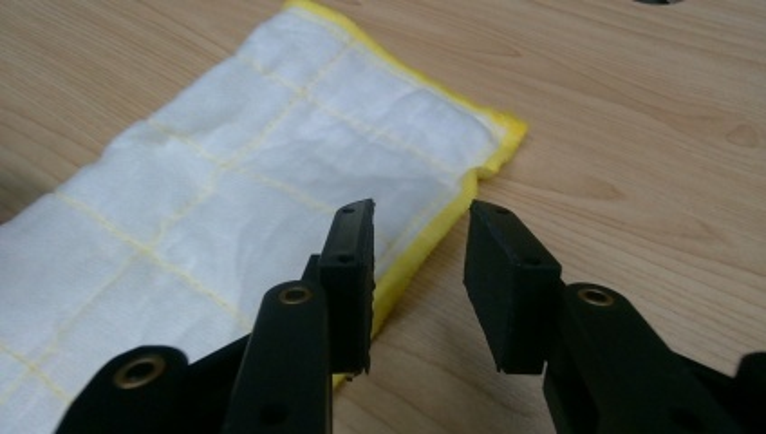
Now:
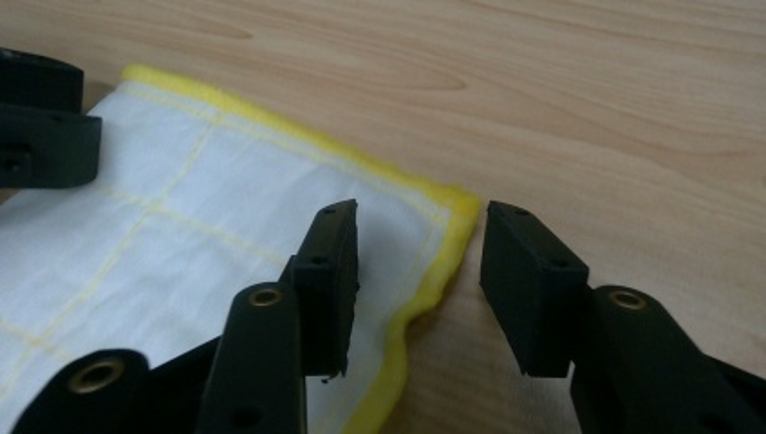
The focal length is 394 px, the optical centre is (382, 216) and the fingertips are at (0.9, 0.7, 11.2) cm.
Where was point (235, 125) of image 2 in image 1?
[362, 51]
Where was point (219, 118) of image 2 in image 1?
[352, 42]
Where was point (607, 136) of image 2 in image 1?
[620, 97]
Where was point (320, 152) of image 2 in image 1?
[419, 82]
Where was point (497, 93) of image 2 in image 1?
[543, 62]
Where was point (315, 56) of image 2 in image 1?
[409, 23]
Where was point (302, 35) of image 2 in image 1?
[400, 7]
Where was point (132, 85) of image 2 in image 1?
[292, 9]
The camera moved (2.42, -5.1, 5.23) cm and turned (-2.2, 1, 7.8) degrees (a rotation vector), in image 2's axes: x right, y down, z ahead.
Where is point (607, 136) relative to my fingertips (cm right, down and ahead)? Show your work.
Same point in image 1: (620, 97)
Lens distortion: small
Without the rotation = (620, 97) rotated by (2.2, -1, -7.8) degrees = (595, 51)
Shift in y = 51 - 136 = -85 px
Pixels from centre = 51 - 216 = -165 px
Depth = (focal length × move down - pixels from centre × move ahead) / shift = (394 × (-5.1) - (-165) × 5.23) / (-85) = (-2009.4 - (-862.95)) / (-85) = -1146.45 / (-85) = 13.5 cm
Right of the camera = (x - centre x) × depth / focal length = (607 - 382) × 13.5 / 394 = 7.7 cm
Down from the camera = (y - centre y) × depth / focal length = (136 - 216) × 13.5 / 394 = -2.7 cm
Offset = (right, down, depth) - fingertips = (7.7, -2.7, 13.5) - (0.9, 0.7, 11.2) = (6.8, -3.4, 2.3) cm
Between the fingers? no
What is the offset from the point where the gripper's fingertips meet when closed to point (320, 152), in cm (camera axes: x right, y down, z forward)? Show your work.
Same point in image 1: (419, 82)
Lens distortion: small
Without the rotation = (419, 82) rotated by (2.2, -1, -7.8) degrees = (393, 62)
Shift in y = 62 - 152 = -90 px
Pixels from centre = 62 - 216 = -154 px
Depth = (focal length × move down - pixels from centre × move ahead) / shift = (394 × (-5.1) - (-154) × 5.23) / (-90) = (-2009.4 - (-805.42)) / (-90) = -1203.98 / (-90) = 13.4 cm
Right of the camera = (x - centre x) × depth / focal length = (320 - 382) × 13.4 / 394 = -2.1 cm
Down from the camera = (y - centre y) × depth / focal length = (152 - 216) × 13.4 / 394 = -2.2 cm
Offset = (right, down, depth) - fingertips = (-2.1, -2.2, 13.4) - (0.9, 0.7, 11.2) = (-3.0, -2.9, 2.2) cm
Between the fingers? no
